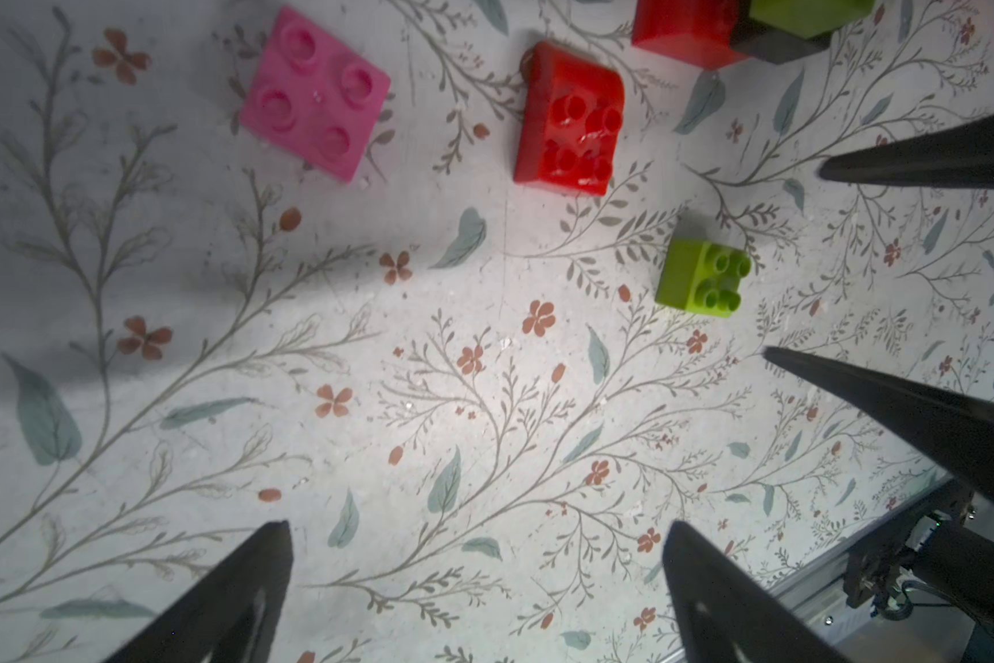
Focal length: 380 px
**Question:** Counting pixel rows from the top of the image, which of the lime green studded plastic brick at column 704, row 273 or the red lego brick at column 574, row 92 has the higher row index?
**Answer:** the lime green studded plastic brick

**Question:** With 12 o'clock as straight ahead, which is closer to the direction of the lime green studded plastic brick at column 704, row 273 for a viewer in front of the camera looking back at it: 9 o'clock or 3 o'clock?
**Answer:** 9 o'clock

